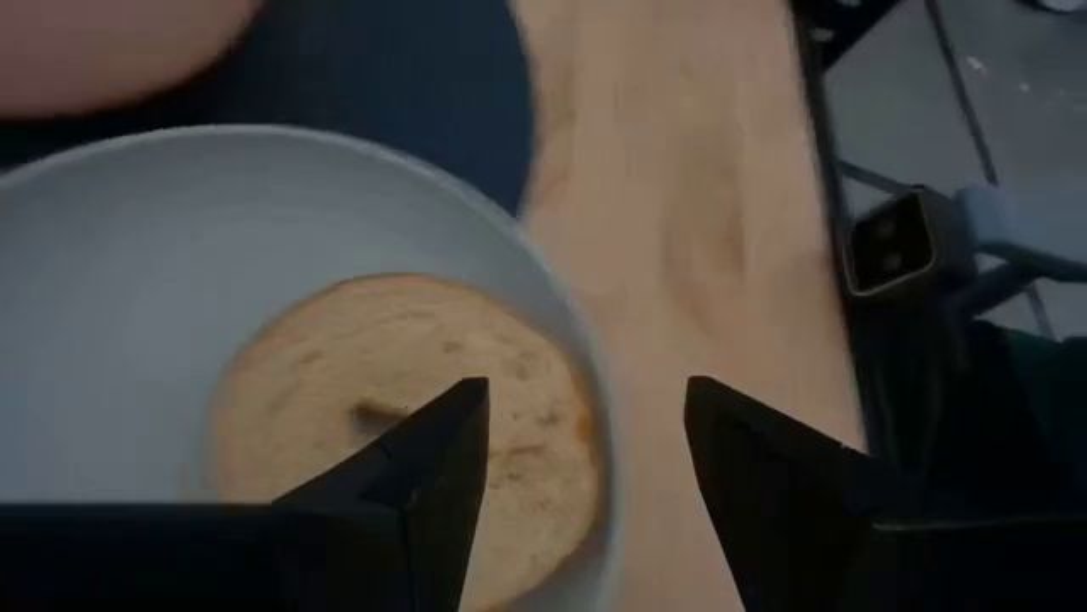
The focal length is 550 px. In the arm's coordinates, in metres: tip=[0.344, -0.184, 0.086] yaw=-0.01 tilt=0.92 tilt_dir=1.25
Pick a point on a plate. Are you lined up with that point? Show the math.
Plate: pixel (179, 228)
Where the gripper would land if lowered straight down: (479, 491)
Offset right in the image ≈ -0.106 m
Offset up in the image ≈ 0.070 m
Image right, in the arm's axes = (cos(yaw), sin(yaw)) = (cos(-0.01), sin(-0.01)) = (1.000, -0.010)
Image up, in the arm's axes = (-sin(yaw), cos(yaw)) = (0.010, 1.000)
Move = offset right * image right + offset up * image up = -0.106 * (1.000, -0.010) + 0.070 * (0.010, 1.000) = (-0.105, 0.071) m
Goal = tip + move = (0.344, -0.184) + (-0.105, 0.071) = (0.239, -0.113) m
Length of the move = sqrt((-0.105)^2 + 0.071^2) = 0.127 m
Lined up (within 0.02 m)? 0.127 >= 0.02, so no
